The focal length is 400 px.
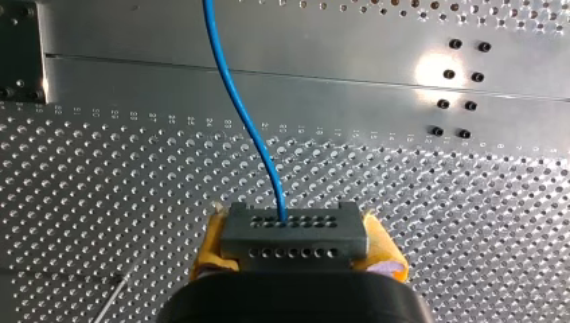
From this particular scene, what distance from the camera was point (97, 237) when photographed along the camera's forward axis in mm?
477

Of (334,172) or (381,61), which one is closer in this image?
(381,61)

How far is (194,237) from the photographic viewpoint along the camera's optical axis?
47.8cm

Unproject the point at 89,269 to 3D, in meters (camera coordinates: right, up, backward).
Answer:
(-0.238, -0.117, -0.490)

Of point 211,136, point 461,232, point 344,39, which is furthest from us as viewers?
point 461,232

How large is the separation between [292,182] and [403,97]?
151 millimetres

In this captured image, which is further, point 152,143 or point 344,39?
point 152,143

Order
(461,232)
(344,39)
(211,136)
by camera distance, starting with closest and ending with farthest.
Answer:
1. (344,39)
2. (211,136)
3. (461,232)

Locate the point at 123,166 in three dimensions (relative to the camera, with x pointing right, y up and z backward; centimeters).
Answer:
(-18.2, 0.7, -45.1)

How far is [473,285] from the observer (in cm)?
50.2

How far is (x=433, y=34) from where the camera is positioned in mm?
409

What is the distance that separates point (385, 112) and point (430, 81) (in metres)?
0.06

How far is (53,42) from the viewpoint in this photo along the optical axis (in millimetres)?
409

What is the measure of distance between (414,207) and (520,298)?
0.620 ft

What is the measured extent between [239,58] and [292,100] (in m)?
0.07

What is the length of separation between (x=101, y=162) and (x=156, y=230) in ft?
0.32

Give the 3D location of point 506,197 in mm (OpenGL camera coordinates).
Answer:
(251, -28, -465)

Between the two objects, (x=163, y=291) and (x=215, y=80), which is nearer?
(x=215, y=80)

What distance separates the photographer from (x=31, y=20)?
15.71 inches

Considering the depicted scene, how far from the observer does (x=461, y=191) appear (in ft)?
1.52

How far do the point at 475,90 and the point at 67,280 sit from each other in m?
0.52

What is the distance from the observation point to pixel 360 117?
0.44 m

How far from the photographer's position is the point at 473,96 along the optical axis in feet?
1.41
